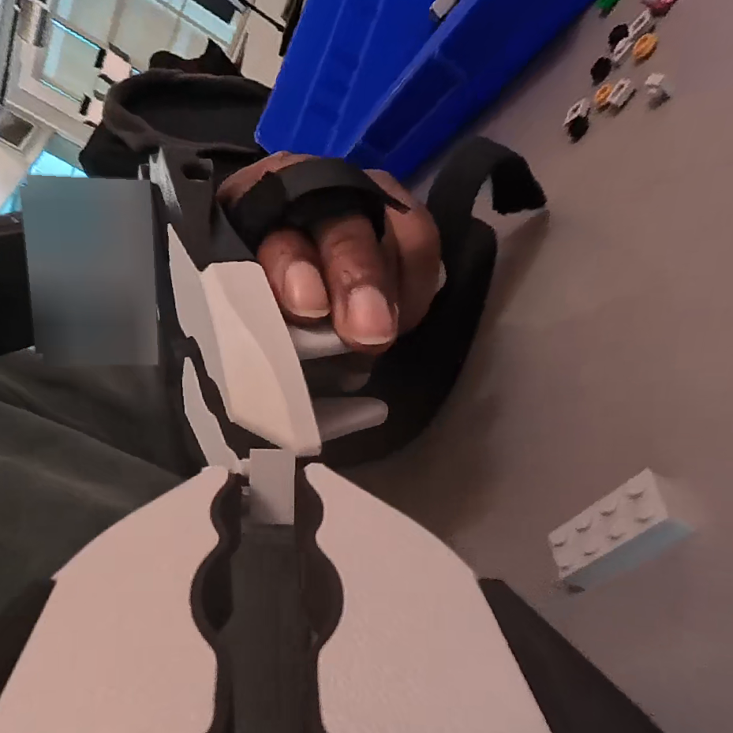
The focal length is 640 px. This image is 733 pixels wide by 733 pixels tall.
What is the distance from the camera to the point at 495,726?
0.223 ft

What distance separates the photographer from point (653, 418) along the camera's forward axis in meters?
0.193

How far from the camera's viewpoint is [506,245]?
1.036 ft

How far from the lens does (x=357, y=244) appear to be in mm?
195

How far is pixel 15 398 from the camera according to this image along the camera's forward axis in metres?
0.377

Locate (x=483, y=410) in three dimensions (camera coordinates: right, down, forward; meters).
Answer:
(0.043, 0.022, 0.266)

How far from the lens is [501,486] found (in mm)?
231

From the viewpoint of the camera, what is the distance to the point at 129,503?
34.5cm

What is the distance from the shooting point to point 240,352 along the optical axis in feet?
0.494

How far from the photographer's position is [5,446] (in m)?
0.343
